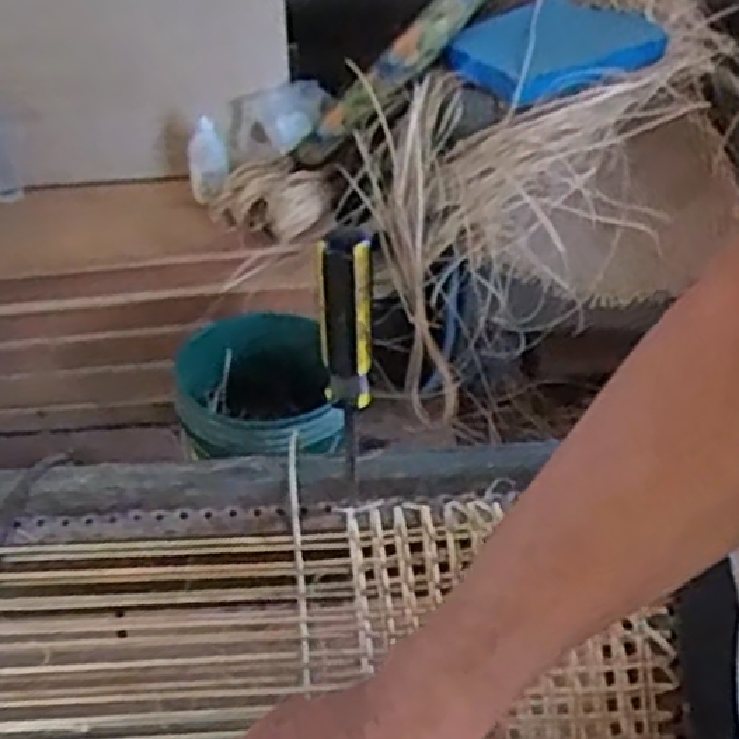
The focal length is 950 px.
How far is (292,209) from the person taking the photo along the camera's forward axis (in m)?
1.65

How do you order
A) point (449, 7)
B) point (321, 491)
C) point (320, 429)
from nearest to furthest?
point (321, 491)
point (320, 429)
point (449, 7)

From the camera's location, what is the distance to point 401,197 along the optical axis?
1.66 metres

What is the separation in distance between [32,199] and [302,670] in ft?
5.23

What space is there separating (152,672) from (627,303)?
1389 millimetres

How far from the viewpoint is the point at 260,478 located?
511mm

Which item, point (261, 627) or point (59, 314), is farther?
point (59, 314)

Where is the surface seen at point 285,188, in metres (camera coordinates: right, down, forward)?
(-0.142, -0.294, 1.633)

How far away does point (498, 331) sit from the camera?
1.68 m

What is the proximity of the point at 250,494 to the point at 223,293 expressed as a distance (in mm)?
1234

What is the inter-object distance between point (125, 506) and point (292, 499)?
8.8 centimetres

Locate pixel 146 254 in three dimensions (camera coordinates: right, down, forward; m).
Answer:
(-0.395, -0.200, 1.701)

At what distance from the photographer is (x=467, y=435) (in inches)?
69.93

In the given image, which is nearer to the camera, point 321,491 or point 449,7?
point 321,491

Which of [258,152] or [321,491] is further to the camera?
[258,152]

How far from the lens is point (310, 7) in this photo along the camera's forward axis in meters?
1.91

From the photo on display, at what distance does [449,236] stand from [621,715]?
124.8 centimetres

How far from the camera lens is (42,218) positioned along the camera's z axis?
71.74 inches

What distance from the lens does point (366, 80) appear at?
5.386 ft

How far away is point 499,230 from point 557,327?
20.2cm

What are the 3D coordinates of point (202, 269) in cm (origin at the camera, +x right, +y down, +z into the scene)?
(-29.4, -17.1, 169.3)

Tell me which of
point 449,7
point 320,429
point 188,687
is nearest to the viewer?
point 188,687

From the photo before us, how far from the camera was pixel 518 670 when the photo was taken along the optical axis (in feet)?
1.15
